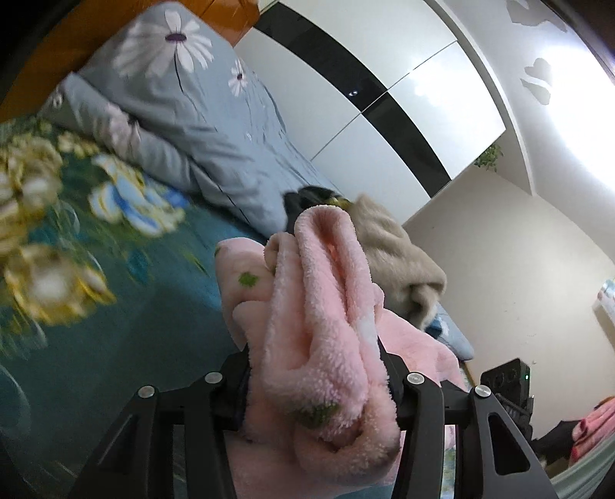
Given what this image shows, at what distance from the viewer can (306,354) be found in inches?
3.07

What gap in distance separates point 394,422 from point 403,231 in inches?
19.59

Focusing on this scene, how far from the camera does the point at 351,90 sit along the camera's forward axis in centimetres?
128.8

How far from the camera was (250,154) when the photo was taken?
40.9 cm

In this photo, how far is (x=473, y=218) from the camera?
8.535 feet

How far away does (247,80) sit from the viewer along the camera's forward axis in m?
0.583

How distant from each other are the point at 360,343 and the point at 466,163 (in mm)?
2401

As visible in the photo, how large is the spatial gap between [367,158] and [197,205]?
1.618 m

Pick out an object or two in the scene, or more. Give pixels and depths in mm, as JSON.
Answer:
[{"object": "grey daisy pillow", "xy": [185, 115], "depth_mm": 289}, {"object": "pink fleece garment", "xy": [319, 326], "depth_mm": 77}, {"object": "bare bedspread", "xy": [115, 326], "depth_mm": 157}]

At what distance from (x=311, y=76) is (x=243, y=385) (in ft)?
5.770

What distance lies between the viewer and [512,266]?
1935mm

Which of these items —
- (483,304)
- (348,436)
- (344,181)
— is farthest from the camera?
(483,304)

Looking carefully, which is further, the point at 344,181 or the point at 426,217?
the point at 426,217

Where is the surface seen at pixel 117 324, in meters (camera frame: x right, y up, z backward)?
(-0.179, -0.051, -0.158)

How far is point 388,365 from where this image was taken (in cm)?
8.1

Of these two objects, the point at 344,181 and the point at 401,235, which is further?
the point at 344,181

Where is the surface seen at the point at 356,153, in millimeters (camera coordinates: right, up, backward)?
(338, 881, -1619)

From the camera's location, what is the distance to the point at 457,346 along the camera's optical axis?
96.2 centimetres
